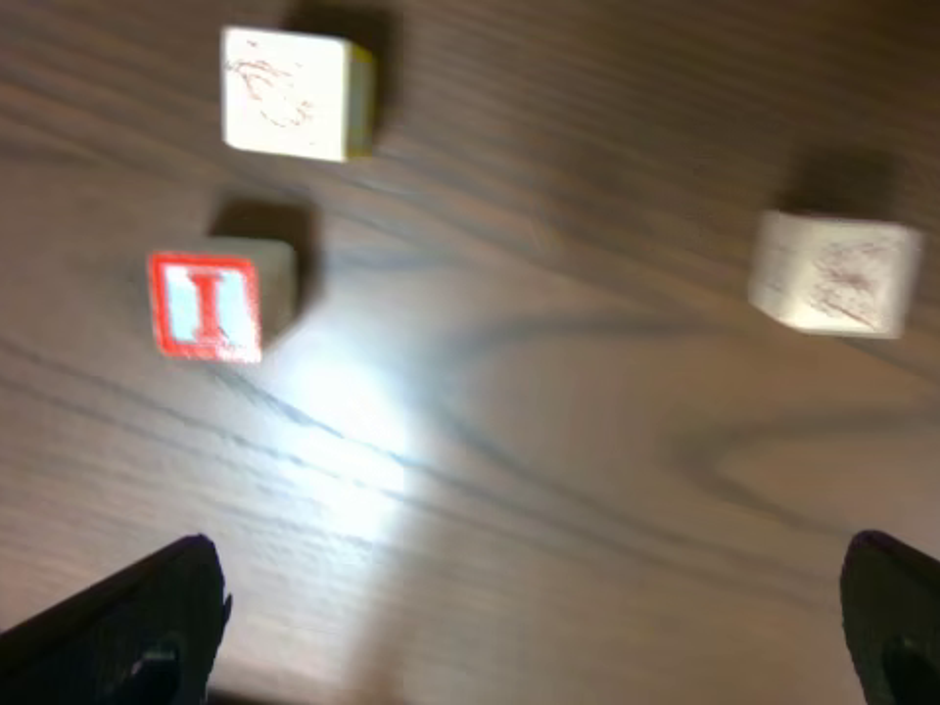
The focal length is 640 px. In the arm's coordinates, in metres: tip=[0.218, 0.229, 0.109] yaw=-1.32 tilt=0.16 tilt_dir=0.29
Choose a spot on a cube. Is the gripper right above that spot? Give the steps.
Cube: at (222, 284)
Where the gripper would land: (526, 356)
Gap right in the image ≈ -0.084 m
Gap up in the image ≈ 0.029 m
Image right, in the arm's axes = (cos(yaw), sin(yaw)) = (cos(-1.32), sin(-1.32)) = (0.248, -0.969)
Image up, in the arm's axes = (-sin(yaw), cos(yaw)) = (0.969, 0.248)
Move = gap right × image right + gap up × image up = -0.084 × (0.248, -0.969) + 0.029 × (0.969, 0.248) = (0.007, 0.089) m
Goal = tip + move = (0.218, 0.229) + (0.007, 0.089) = (0.225, 0.318) m
Length of the move = √(0.007² + 0.089²) = 0.089 m
Lined up (within 0.02 m)? 0.089 ≥ 0.02, so no
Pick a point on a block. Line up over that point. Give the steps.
Block: at (835, 263)
Where the gripper would land: (526, 356)
Gap right in the image ≈ 0.085 m
Gap up in the image ≈ 0.036 m
Image right, in the arm's axes = (cos(yaw), sin(yaw)) = (cos(-1.32), sin(-1.32)) = (0.248, -0.969)
Image up, in the arm's axes = (-sin(yaw), cos(yaw)) = (0.969, 0.248)
Move = gap right × image right + gap up × image up = 0.085 × (0.248, -0.969) + 0.036 × (0.969, 0.248) = (0.056, -0.073) m
Goal = tip + move = (0.218, 0.229) + (0.056, -0.073) = (0.274, 0.156) m
Length of the move = √(0.056² + (-0.073)²) = 0.092 m
Lined up to begin with (within 0.02 m)? 0.092 ≥ 0.02, so no
